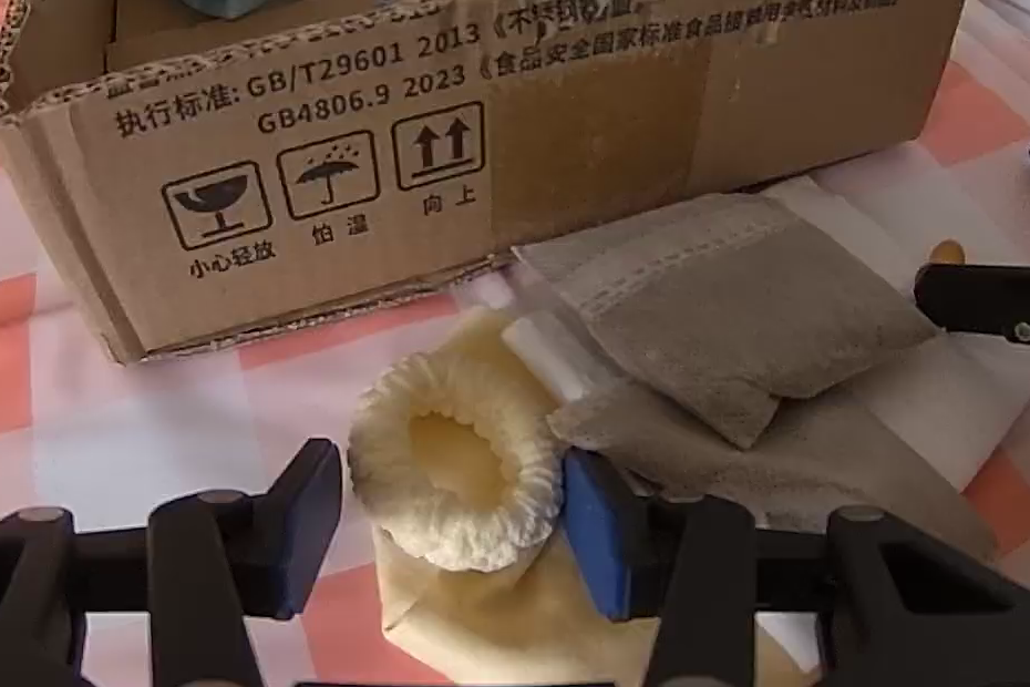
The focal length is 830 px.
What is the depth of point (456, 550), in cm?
13.9
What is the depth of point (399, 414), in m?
0.153
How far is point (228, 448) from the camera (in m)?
0.178
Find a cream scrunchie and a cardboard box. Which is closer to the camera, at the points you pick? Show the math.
Cream scrunchie: at (429, 522), depth ≈ 14.2 cm
Cardboard box: at (318, 156), depth ≈ 16.5 cm
Compare the depths: 14.2 < 16.5
Answer: cream scrunchie
